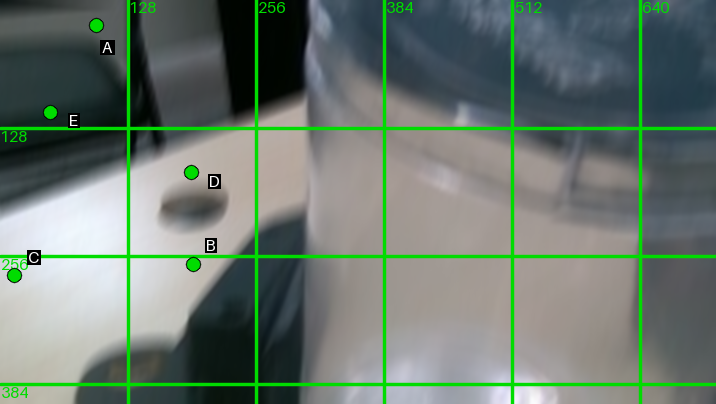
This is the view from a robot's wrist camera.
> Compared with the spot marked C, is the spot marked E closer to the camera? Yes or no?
No.
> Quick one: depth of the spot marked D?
19.9 in.
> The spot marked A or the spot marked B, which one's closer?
The spot marked B.
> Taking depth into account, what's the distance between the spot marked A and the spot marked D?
48.4 in.
